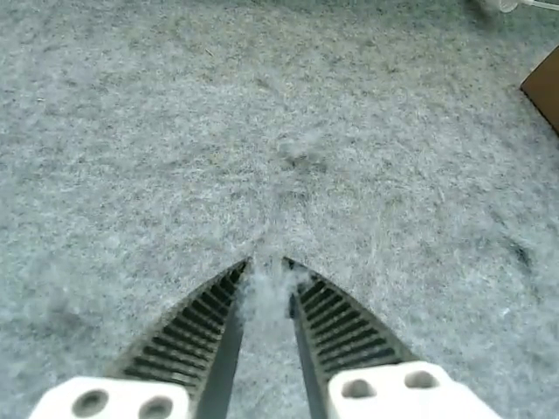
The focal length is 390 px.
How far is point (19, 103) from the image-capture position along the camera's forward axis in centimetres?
20.1

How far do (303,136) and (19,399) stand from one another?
0.178m

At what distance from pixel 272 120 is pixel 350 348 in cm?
16.2

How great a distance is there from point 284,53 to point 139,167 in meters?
0.123

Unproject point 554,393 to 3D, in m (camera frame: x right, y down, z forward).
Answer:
(0.132, 0.088, 0.188)

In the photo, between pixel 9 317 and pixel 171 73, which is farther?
pixel 171 73

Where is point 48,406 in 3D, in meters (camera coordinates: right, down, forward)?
(-0.041, 0.035, 0.070)

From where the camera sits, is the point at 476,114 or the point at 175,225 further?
the point at 476,114

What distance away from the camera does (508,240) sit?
8.82 inches

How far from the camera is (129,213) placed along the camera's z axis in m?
0.186

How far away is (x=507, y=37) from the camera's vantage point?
316 mm

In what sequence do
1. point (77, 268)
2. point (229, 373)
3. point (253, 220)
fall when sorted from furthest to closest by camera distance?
1. point (253, 220)
2. point (77, 268)
3. point (229, 373)

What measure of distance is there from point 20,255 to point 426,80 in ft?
0.851

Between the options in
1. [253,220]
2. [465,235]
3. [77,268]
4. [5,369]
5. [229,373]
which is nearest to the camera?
[229,373]

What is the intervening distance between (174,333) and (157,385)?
19 mm

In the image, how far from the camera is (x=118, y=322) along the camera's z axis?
164 millimetres

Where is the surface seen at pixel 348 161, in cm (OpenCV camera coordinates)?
(3.9, -2.8, 22.6)

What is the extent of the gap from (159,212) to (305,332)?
0.112 meters

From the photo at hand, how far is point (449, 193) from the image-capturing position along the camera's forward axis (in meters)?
0.231

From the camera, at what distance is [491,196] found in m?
0.236

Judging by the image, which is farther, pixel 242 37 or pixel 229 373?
pixel 242 37

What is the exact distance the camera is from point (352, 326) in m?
0.100

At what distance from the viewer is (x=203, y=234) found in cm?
18.8
